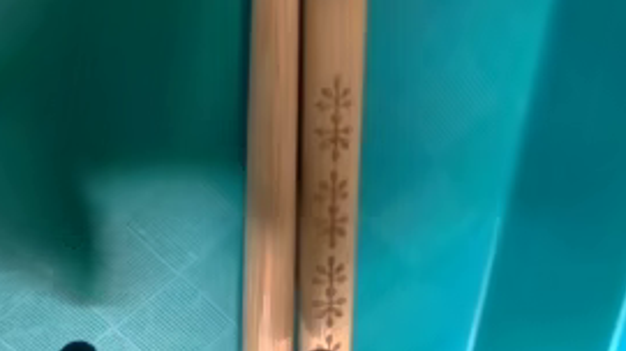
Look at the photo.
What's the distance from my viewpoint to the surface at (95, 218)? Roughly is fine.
0.10 m
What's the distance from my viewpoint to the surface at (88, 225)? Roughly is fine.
0.10 m
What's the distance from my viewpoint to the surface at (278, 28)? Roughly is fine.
0.09 m
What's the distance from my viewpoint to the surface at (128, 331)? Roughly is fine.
0.11 m
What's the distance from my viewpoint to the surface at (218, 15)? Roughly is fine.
0.09 m
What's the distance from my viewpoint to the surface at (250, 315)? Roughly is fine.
0.11 m
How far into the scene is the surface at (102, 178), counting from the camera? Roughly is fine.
0.10 m
